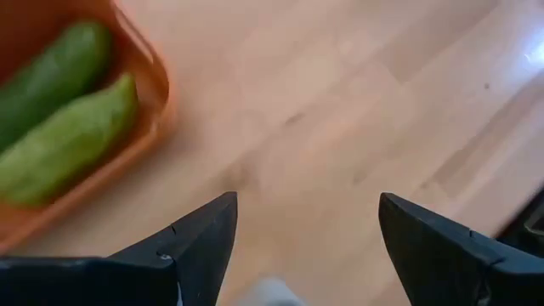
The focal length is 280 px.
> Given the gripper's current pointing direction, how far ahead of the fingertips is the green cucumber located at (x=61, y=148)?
That'd be 3.8 inches.
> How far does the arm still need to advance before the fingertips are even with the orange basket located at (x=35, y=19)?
Still 6.2 inches.
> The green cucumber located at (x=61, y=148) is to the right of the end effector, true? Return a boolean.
False
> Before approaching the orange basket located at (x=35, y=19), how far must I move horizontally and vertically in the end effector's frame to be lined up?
Go 8.4 inches to the left and 3.3 inches up.
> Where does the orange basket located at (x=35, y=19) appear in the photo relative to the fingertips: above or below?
In the photo, the orange basket located at (x=35, y=19) is above the fingertips.
